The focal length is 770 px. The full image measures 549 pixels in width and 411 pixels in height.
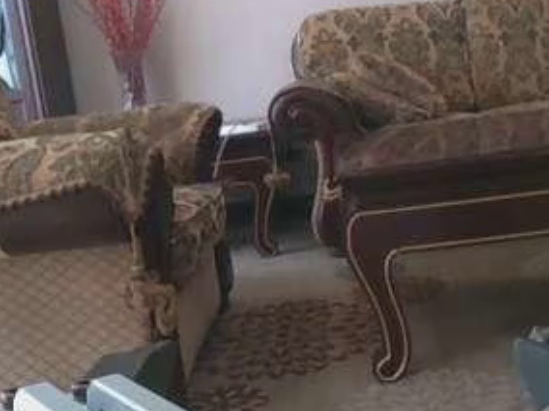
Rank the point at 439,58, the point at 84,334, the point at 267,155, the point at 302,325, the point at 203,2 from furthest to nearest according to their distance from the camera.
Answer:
1. the point at 203,2
2. the point at 439,58
3. the point at 267,155
4. the point at 302,325
5. the point at 84,334

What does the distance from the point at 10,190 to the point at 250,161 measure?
63.14 inches

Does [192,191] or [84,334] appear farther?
[192,191]

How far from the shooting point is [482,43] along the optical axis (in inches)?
128.94

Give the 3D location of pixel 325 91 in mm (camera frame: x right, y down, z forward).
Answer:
(190, -420, 2792)

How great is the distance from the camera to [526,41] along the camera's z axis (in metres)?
3.242

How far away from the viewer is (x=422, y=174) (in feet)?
5.344

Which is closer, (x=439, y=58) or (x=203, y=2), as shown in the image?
(x=439, y=58)

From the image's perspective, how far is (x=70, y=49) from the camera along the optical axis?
3.703 m

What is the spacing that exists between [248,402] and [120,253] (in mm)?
496

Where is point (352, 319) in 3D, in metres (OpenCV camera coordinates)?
(0.227, 0.328, 2.194)

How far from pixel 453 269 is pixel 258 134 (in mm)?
894

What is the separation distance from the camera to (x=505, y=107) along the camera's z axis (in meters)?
3.249

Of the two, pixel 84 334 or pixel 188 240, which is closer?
pixel 84 334

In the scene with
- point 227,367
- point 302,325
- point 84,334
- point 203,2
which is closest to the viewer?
point 84,334

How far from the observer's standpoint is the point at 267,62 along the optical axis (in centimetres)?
365.4

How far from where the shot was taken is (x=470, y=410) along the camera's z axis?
1559mm

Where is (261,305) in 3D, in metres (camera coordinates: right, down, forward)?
(-0.038, 0.318, 2.432)

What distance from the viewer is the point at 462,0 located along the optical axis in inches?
132.11

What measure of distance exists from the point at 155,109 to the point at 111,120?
13.9 centimetres

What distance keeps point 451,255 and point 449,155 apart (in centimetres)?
98.7

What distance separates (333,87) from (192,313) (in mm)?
1253

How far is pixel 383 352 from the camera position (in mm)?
1753
